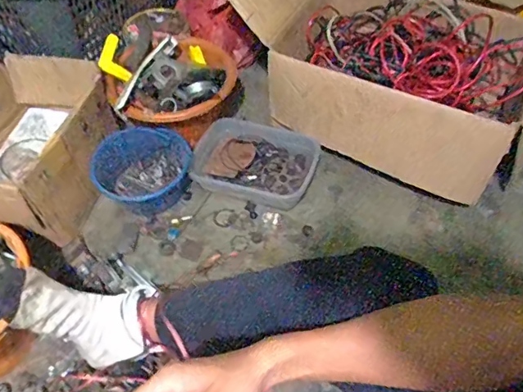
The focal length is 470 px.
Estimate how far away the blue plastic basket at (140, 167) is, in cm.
95.4
